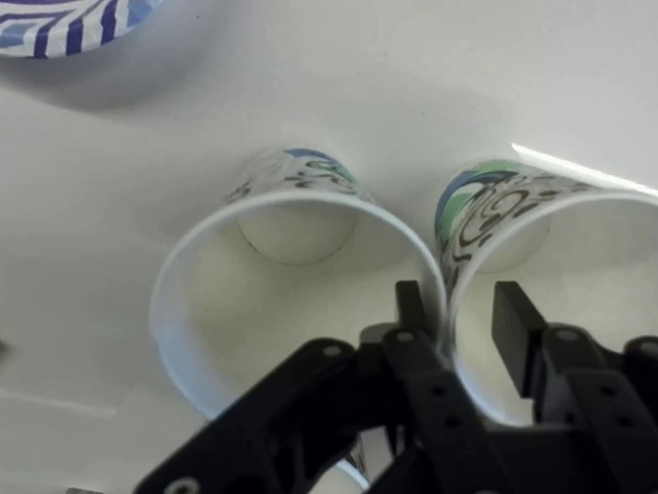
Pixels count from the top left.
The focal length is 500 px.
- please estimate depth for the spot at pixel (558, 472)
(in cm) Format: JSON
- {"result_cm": 8.2}
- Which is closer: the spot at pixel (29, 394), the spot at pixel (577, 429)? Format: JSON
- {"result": "spot at pixel (577, 429)"}
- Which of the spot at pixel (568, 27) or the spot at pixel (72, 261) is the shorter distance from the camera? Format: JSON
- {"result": "spot at pixel (568, 27)"}
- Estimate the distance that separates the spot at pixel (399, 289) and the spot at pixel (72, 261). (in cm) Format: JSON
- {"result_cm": 19.5}
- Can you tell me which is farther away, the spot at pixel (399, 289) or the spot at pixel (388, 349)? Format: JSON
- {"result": "spot at pixel (399, 289)"}
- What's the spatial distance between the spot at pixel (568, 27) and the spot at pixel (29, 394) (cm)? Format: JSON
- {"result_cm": 35.0}
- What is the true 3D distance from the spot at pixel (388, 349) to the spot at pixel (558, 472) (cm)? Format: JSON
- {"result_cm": 4.8}
